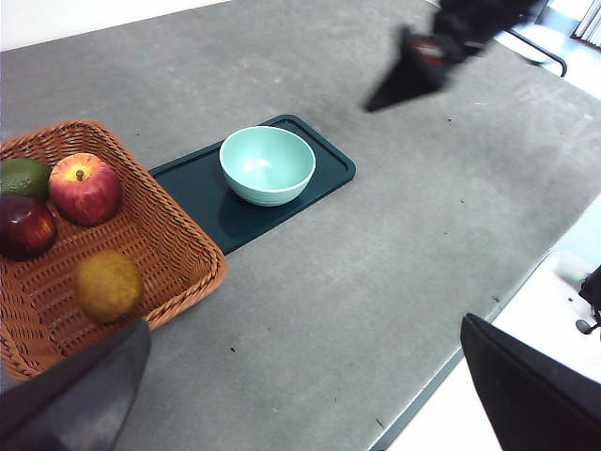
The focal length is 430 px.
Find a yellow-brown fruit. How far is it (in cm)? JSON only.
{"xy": [109, 285], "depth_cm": 39.4}
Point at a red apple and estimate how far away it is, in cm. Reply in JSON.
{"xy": [85, 186], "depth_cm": 43.8}
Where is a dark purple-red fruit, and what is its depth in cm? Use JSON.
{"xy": [25, 226], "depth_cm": 41.6}
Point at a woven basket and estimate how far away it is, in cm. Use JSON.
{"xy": [179, 255], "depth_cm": 45.4}
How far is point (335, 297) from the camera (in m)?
0.487
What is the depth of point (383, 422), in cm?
40.9
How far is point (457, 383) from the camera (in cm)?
44.7
